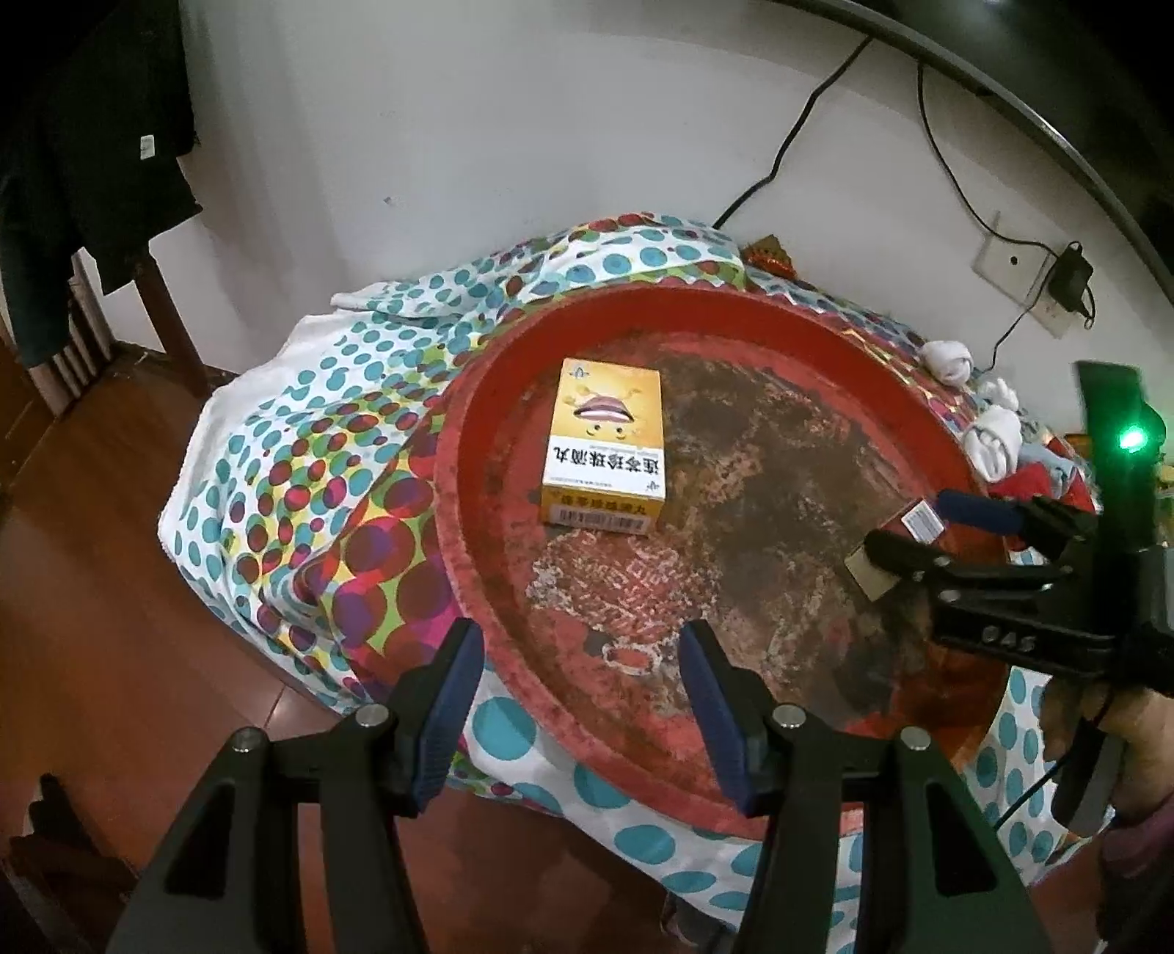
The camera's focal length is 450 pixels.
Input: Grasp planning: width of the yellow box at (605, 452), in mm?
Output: Looks like 50 millimetres.
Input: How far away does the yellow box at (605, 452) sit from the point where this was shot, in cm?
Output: Around 18.9 centimetres.
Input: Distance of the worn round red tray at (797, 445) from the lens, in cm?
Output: Roughly 24.9 centimetres from the viewpoint.
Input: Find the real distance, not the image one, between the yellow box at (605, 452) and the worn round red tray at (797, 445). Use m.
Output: The distance is about 0.136 metres.
